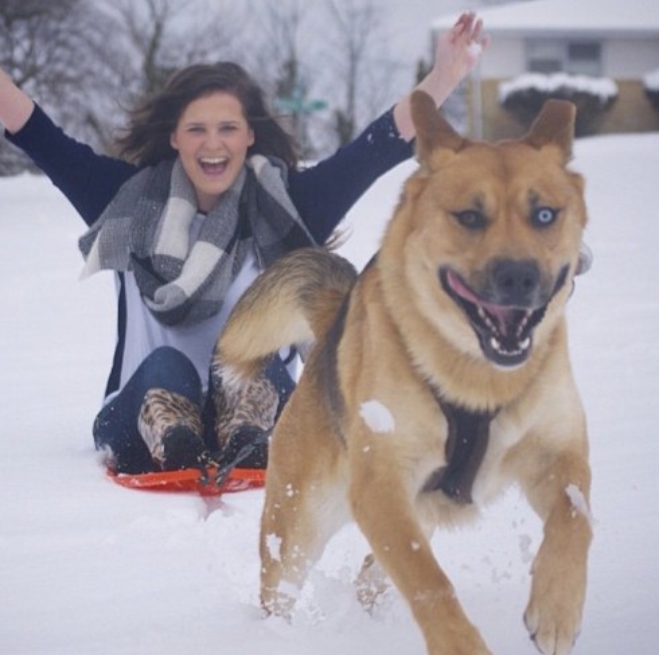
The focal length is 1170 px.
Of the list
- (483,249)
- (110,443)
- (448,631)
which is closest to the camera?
(448,631)

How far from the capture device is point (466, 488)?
9.57 feet

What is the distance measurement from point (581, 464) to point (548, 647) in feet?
1.80

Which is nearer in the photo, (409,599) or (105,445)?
(409,599)

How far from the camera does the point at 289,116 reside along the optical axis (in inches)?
223

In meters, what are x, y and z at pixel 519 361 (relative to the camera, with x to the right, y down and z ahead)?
(0.45, 0.08, 2.79)

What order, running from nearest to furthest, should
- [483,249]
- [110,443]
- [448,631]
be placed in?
[448,631]
[483,249]
[110,443]

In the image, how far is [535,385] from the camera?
9.60 feet

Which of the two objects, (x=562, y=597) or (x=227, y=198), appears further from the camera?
(x=227, y=198)

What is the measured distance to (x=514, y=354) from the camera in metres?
2.78

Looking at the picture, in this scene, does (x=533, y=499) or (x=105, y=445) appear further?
(x=105, y=445)

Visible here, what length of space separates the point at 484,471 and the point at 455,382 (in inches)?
9.2

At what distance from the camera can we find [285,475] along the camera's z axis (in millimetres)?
3201

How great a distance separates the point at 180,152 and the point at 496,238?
106 inches

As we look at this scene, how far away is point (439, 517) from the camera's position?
3005 millimetres

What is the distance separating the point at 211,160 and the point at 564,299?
251 cm

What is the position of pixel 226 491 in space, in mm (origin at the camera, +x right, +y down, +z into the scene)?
(-409, 652, 4623)

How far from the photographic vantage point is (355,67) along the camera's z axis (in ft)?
155

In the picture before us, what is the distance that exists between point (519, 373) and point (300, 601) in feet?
3.02

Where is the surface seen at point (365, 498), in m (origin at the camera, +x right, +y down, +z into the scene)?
(0.09, 0.41, 2.80)

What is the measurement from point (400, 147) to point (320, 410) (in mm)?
2028

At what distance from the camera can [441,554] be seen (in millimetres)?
3757

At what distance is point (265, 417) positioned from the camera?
4.81 meters
